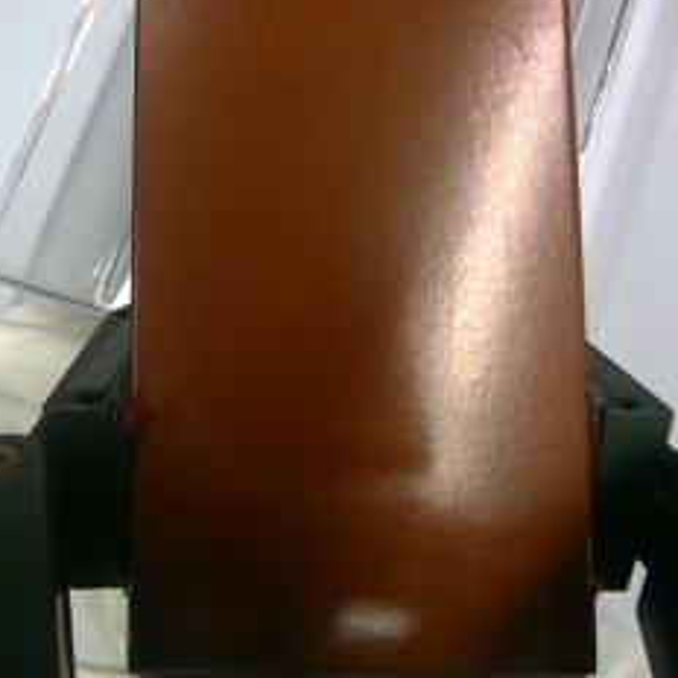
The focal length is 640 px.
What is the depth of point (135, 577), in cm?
7.8
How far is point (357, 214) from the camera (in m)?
0.079
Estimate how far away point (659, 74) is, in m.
0.244
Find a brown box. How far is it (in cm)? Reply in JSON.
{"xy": [352, 314], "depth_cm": 7.8}
